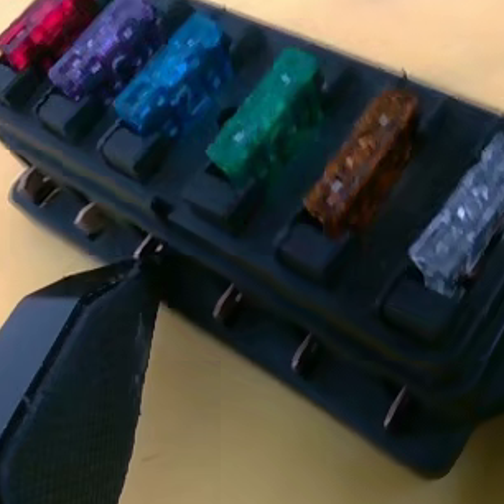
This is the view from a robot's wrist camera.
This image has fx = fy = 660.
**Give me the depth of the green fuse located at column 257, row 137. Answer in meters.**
0.097

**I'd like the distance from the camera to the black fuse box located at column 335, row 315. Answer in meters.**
0.086

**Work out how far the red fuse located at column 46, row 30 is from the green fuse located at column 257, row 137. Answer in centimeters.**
5.4

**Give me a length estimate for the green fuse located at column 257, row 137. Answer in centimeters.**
2.1

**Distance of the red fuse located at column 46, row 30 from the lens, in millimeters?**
123

